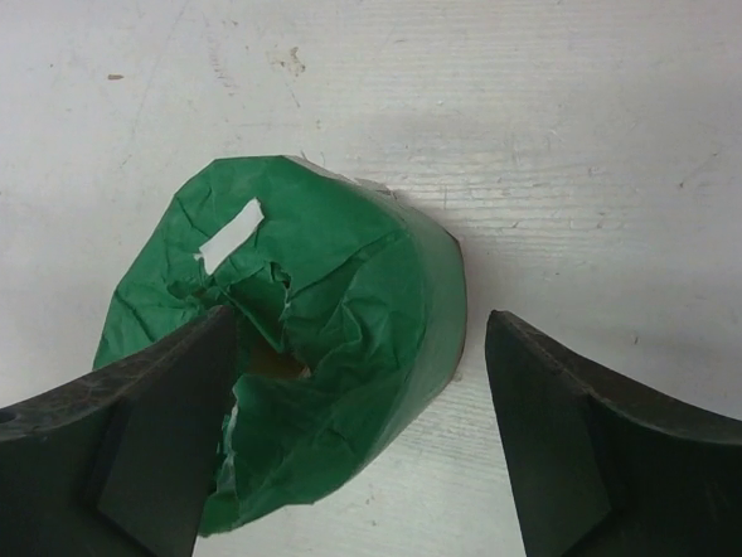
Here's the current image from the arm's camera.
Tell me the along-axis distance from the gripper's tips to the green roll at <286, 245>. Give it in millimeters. 23 mm.
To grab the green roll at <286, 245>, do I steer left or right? Left.
